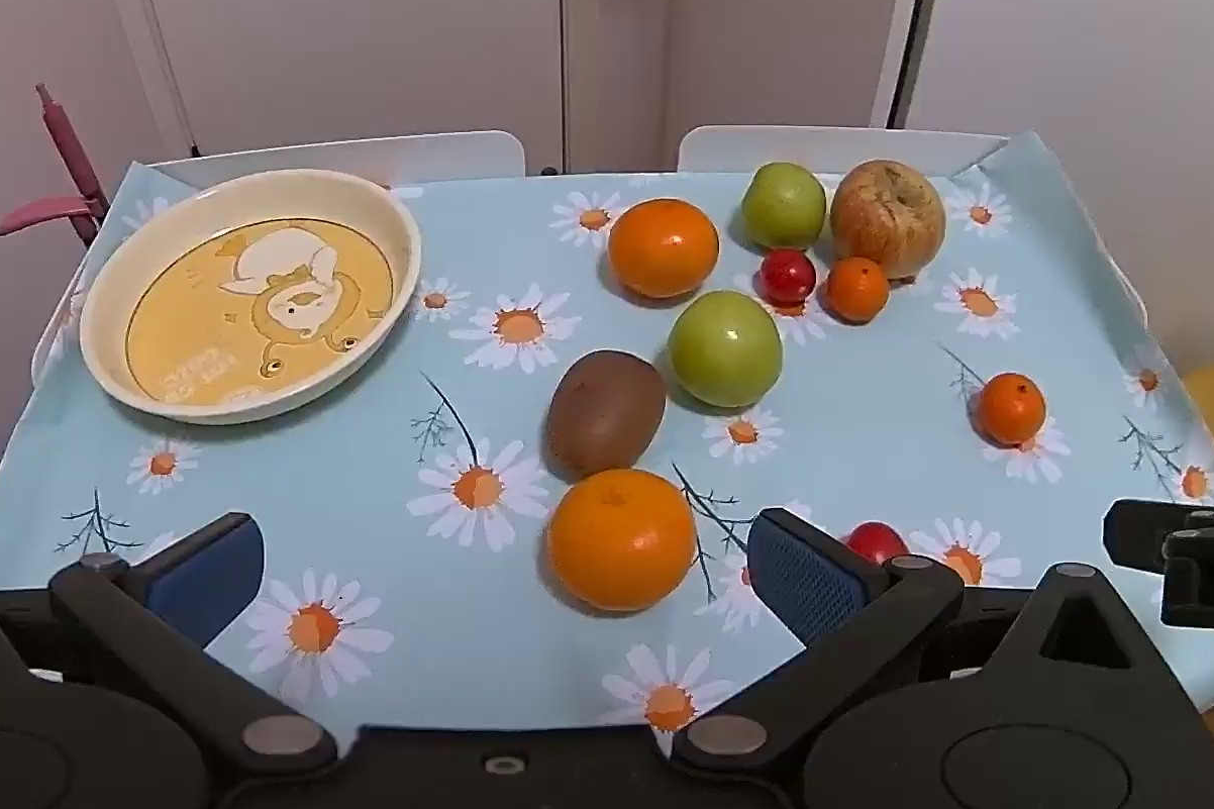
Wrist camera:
### 3 centimeters: is the green apple at (x=725, y=351) wider than that? Write 1 for yes and 0 for no.
1

### Distance from camera: which is greater, the cream oval dish at (x=260, y=292) or the orange at (x=624, y=529)?
The cream oval dish.

### Teleop here, how wide is the orange at (x=624, y=529) so I can set the jaws?
About 5.7 centimeters.

### please estimate depth for the green apple at (x=725, y=351)
About 33.3 centimeters.

